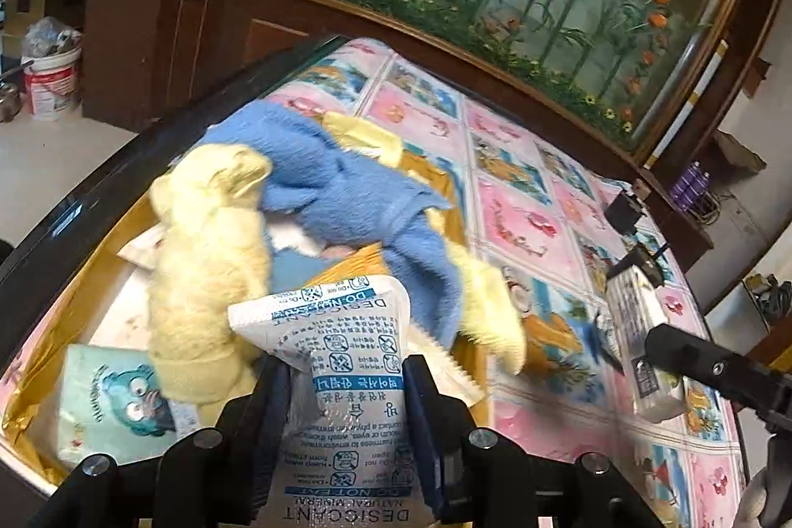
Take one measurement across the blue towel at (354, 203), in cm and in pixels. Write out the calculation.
Actual size ~ 5.3 cm
Edge pixels: (326, 241), (383, 166)
Size in the image = sqrt((383 - 326)**2 + (241 - 166)**2) = 94 px
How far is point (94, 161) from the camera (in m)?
1.23
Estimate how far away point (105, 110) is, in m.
1.34
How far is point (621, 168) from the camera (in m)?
1.23
